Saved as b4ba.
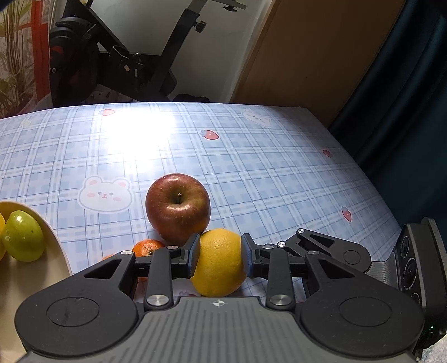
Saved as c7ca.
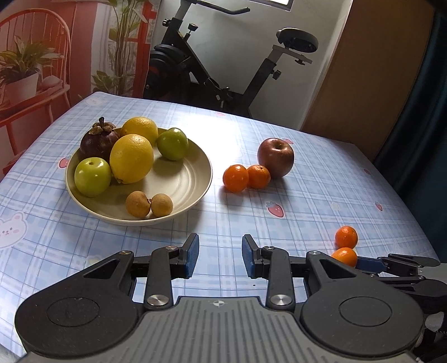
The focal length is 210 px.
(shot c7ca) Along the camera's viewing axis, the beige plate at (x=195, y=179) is 28.5 cm out.
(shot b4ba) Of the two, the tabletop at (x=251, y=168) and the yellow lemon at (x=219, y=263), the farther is the tabletop.
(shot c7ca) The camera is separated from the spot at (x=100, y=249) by 18.3 cm.
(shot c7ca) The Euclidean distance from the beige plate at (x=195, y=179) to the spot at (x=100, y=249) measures 15.5 cm.
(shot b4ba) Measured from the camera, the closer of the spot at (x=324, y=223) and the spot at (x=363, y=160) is the spot at (x=324, y=223).
